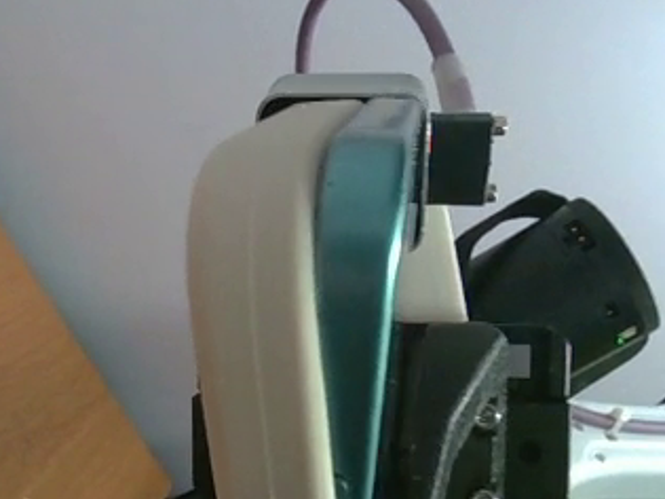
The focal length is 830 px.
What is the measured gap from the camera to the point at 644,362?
0.77 meters

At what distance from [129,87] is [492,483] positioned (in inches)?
25.63

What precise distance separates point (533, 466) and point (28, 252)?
0.66 metres

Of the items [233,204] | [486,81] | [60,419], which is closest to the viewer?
[233,204]

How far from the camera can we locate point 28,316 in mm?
697

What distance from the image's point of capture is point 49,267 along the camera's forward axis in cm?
78.7

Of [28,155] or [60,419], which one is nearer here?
[60,419]

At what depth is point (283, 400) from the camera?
7.6 cm

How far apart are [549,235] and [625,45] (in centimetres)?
50.5

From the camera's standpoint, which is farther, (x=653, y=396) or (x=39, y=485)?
(x=653, y=396)

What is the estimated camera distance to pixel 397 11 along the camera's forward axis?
2.469 ft

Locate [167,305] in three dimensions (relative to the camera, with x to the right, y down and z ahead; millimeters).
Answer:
(-159, 54, 791)

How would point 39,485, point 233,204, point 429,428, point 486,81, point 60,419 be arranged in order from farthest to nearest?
point 486,81, point 60,419, point 39,485, point 429,428, point 233,204

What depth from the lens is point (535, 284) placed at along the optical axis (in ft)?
0.98

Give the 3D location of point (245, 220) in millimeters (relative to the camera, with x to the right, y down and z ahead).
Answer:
(-8, -2, 76)

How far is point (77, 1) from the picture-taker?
771 mm

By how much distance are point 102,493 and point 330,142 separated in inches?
24.42

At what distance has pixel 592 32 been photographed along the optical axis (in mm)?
749

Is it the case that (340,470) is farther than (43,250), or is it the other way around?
(43,250)

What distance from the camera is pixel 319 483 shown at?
0.08m

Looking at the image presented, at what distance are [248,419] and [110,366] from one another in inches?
29.75

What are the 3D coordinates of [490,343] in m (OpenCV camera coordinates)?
(0.037, 0.022, 0.195)

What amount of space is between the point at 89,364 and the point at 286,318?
0.72 meters
